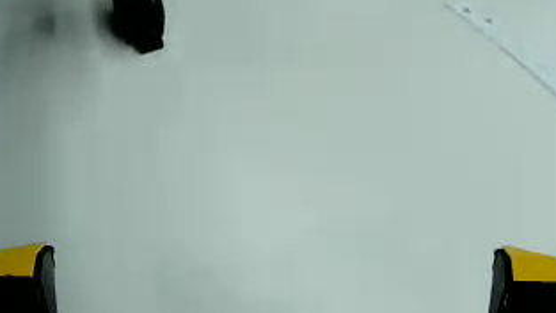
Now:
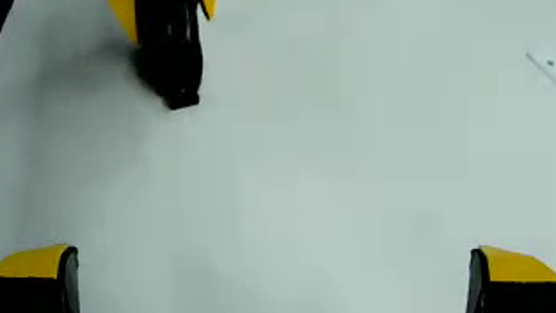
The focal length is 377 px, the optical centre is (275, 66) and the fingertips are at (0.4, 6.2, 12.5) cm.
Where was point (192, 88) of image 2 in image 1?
[157, 34]
